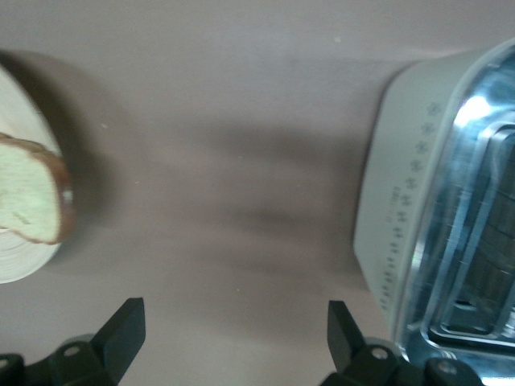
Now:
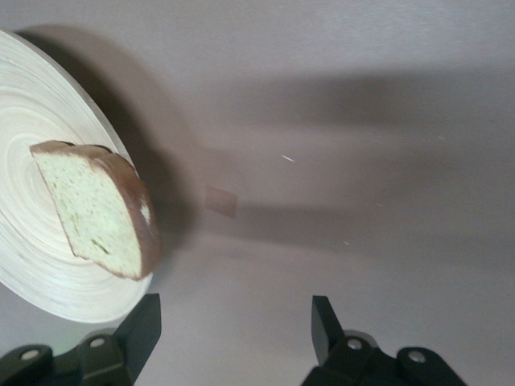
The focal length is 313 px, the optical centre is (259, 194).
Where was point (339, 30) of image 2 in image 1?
[133, 60]
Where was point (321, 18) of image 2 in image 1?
[124, 52]
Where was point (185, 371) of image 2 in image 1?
[17, 290]
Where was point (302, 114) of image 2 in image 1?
[113, 100]
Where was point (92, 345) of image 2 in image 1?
on the gripper
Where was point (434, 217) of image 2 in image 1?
[180, 168]
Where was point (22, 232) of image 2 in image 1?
out of view
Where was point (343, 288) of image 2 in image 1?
[134, 211]
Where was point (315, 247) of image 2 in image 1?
[118, 183]
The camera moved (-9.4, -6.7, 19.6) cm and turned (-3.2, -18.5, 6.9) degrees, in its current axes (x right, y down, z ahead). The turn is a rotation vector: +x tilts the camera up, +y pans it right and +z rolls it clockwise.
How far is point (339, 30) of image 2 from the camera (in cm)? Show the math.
Same point in image 1: (133, 60)
Lens distortion: small
Corrected for the turn = (133, 60) rotated by (3.2, 18.5, -6.9) degrees = (224, 60)
Disparity in x = 224 - 339 = -115 px
Pixels from centre = 224 - 259 = -35 px
Depth = (focal length * move right - pixels from centre * move ahead) / disparity = (313 * (-9.4) - (-35) * 19.6) / (-115) = (-2942.2 - (-686)) / (-115) = -2256.2 / (-115) = 19.6 cm
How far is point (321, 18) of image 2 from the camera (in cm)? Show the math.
Same point in image 1: (124, 52)
Lens distortion: small
Corrected for the turn = (124, 52) rotated by (3.2, 18.5, -6.9) degrees = (215, 54)
Disparity in x = 215 - 321 = -106 px
Pixels from centre = 215 - 259 = -44 px
Depth = (focal length * move right - pixels from centre * move ahead) / disparity = (313 * (-9.4) - (-44) * 19.6) / (-106) = (-2942.2 - (-862.4)) / (-106) = -2079.8 / (-106) = 19.6 cm
